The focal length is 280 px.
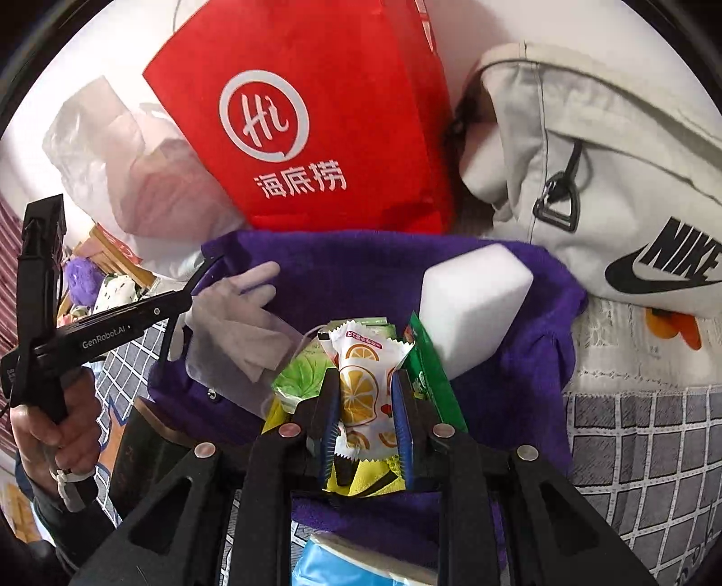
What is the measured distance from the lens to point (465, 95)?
0.568ft

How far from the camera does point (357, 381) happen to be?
0.115 meters

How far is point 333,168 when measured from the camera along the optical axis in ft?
0.626

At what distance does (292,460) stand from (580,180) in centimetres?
20.5

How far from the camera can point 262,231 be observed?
11.33 inches

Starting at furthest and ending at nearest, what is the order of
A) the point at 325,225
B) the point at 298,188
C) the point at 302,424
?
the point at 325,225 > the point at 298,188 > the point at 302,424

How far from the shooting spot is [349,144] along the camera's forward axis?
16.9cm

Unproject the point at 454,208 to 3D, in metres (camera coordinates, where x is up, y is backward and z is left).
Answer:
(0.090, -0.233, -0.080)

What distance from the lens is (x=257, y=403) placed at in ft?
0.664

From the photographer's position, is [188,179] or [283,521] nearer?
[283,521]

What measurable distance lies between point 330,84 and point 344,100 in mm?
15

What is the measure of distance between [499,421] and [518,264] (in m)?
0.095

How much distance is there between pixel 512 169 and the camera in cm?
15.8

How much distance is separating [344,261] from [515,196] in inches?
6.17

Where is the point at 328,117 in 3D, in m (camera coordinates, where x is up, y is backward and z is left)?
(0.126, -0.153, 0.025)

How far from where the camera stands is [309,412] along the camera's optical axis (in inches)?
3.50

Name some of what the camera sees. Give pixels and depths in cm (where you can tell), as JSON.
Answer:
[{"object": "white Nike bag", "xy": [609, 180]}, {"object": "white candy packet", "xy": [361, 361], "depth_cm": 12.0}, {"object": "white foam block", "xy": [474, 293], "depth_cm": 11.3}, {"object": "clear bag", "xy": [218, 367]}, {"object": "blue pack", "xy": [343, 564]}, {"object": "green packet", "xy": [429, 365], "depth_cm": 14.0}]

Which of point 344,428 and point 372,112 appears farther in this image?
point 372,112
